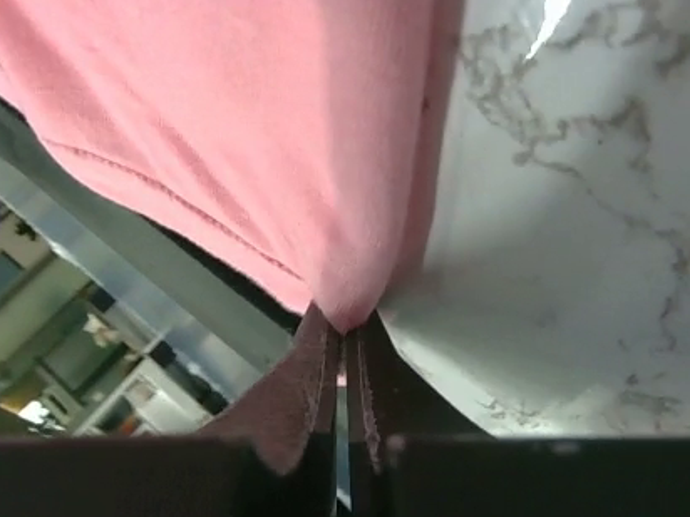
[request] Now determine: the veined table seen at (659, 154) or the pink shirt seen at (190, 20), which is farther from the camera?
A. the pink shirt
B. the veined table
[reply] A.
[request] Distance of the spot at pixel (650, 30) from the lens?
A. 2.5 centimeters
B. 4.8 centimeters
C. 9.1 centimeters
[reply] B.
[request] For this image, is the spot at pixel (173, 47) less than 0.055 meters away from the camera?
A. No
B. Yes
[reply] A.
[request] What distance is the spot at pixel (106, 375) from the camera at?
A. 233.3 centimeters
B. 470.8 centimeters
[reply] B.
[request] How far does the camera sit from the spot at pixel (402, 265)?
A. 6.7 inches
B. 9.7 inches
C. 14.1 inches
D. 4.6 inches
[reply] D.
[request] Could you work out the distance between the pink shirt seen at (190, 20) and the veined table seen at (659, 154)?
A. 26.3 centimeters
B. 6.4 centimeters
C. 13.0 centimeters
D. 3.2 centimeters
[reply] B.
